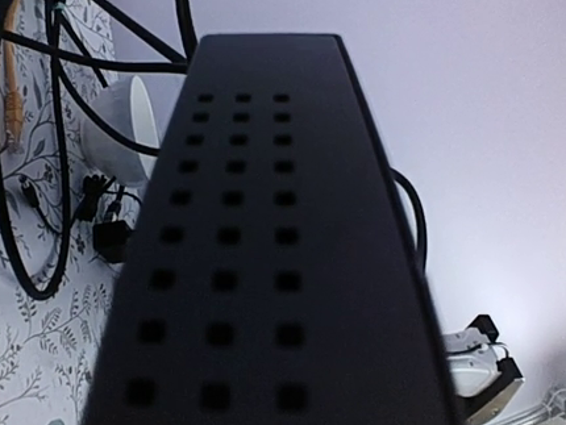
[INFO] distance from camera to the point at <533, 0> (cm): 72.2
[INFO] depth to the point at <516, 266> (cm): 78.2
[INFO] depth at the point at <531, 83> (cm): 74.3
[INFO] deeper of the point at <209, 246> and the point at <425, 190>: point at <425, 190>
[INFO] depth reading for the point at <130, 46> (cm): 63.6
